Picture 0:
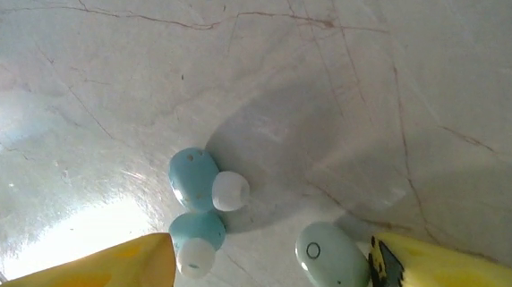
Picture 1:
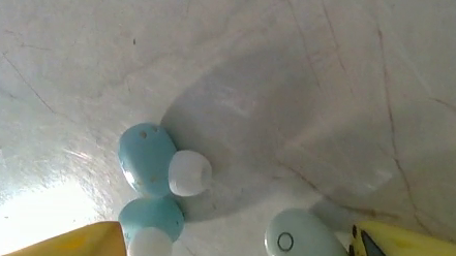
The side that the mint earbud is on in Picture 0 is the right.
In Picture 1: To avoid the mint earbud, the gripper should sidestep left.
